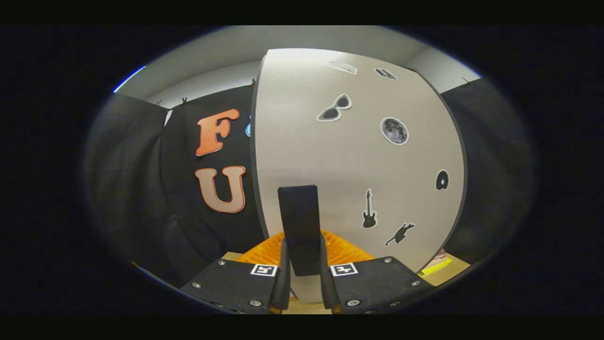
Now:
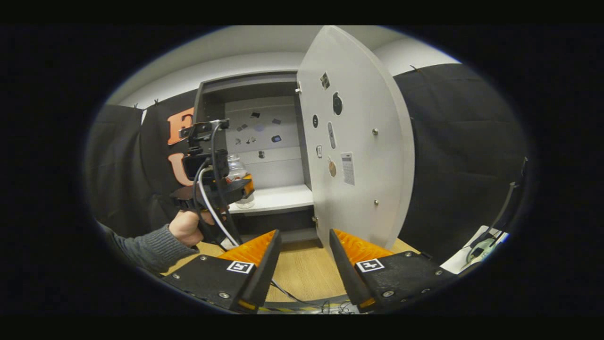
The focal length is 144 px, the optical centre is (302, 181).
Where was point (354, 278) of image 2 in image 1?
on the gripper
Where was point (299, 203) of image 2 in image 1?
hidden
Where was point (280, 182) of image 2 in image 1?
hidden
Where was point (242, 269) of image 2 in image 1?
on the gripper
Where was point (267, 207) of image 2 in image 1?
hidden
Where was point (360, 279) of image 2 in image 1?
on the gripper
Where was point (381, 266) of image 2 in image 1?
on the gripper
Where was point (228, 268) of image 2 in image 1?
on the gripper
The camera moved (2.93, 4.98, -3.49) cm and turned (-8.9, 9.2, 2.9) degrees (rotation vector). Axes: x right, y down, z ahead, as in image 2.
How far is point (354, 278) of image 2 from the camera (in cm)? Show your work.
In image 1: it moves with the camera, so can't triangulate
Depth ≈ 5.8 cm
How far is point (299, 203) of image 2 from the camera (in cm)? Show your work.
In image 1: hidden, so can't triangulate
Depth ≈ 52.7 cm
